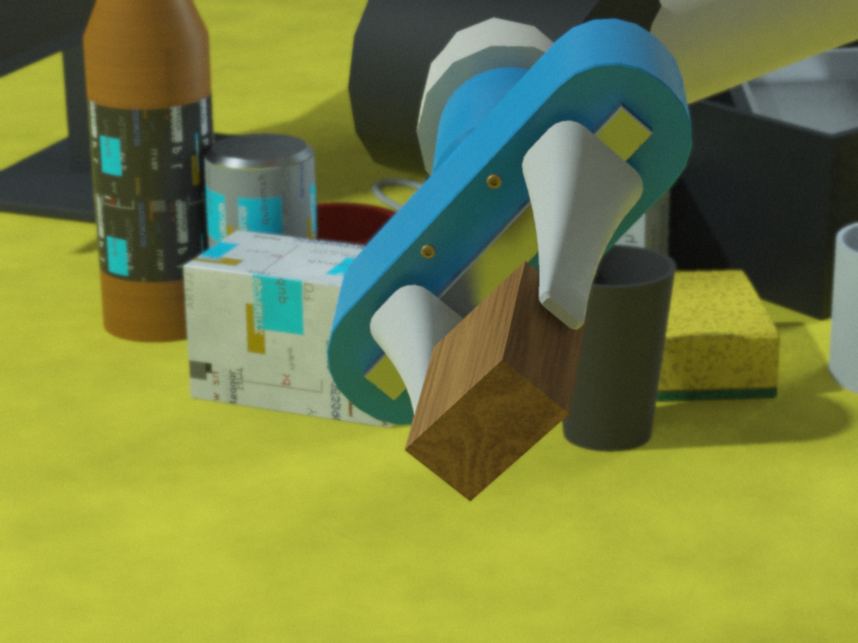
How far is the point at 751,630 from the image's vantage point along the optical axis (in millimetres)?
985

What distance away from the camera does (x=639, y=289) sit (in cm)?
112.9

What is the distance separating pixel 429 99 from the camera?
83.6 cm

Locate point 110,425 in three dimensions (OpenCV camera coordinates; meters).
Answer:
(-0.181, 0.059, 1.212)

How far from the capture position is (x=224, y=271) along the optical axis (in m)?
1.210

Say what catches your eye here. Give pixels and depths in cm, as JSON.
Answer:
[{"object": "cup", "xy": [622, 351], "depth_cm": 114.4}, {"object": "block", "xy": [494, 386], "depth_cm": 60.3}]

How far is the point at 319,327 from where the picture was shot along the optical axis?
119.9 cm

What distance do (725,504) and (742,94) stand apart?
0.505m

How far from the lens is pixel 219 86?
1917 mm

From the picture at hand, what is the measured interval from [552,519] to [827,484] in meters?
0.152

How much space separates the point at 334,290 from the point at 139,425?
5.42 inches

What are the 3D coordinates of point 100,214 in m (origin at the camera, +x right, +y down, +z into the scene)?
(-0.203, -0.066, 1.320)

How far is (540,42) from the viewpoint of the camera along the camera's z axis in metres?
0.835

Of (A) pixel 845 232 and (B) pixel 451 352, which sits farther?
(A) pixel 845 232

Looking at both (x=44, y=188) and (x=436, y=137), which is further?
(x=44, y=188)

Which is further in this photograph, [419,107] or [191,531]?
[191,531]

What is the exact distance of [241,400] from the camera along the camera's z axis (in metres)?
1.235

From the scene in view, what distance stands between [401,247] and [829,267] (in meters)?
0.663
